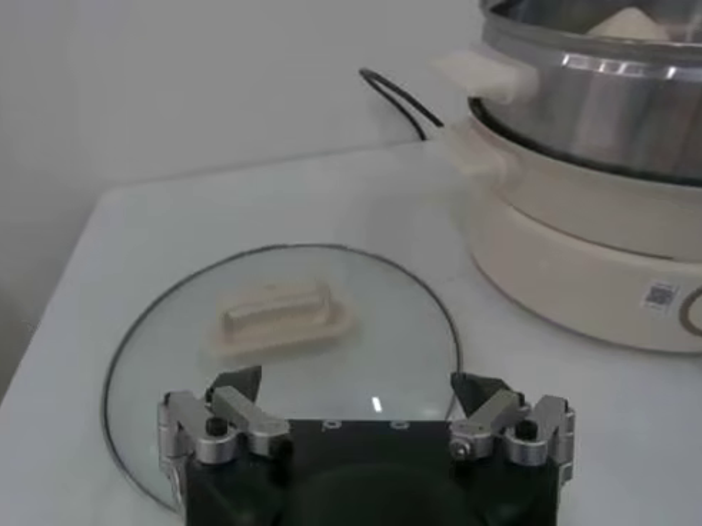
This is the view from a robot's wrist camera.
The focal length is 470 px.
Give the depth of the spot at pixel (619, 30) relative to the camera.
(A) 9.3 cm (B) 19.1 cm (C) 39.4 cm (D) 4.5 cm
C
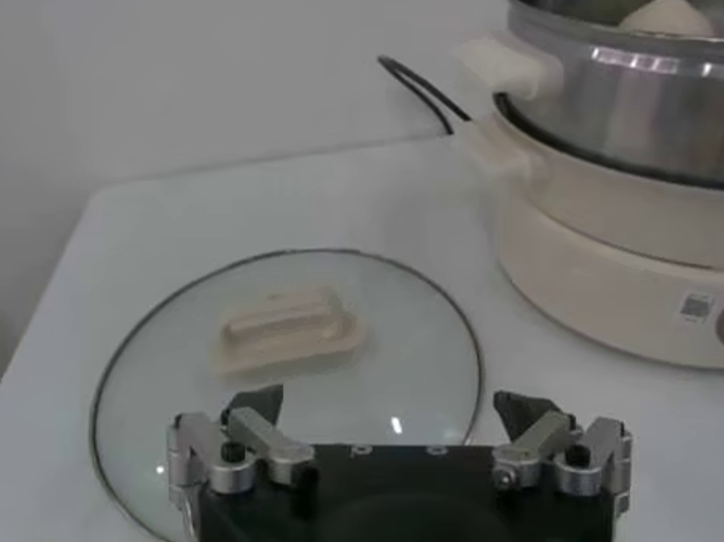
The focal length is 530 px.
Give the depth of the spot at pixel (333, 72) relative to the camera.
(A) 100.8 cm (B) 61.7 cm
B
